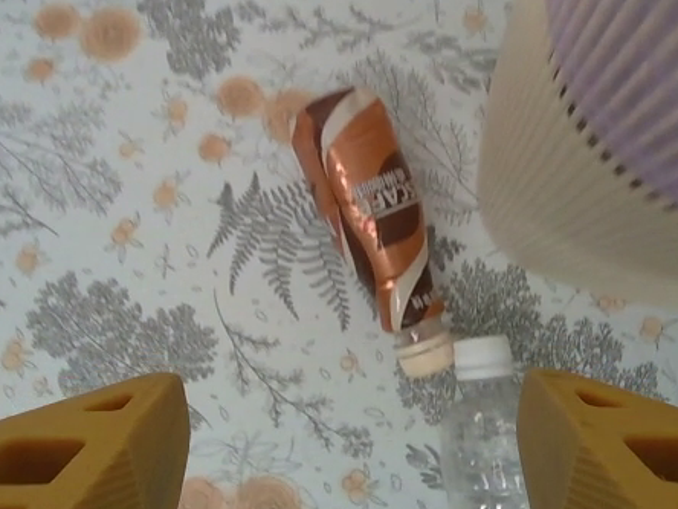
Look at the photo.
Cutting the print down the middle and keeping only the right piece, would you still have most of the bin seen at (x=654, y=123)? yes
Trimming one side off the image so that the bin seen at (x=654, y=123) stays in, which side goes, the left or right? left
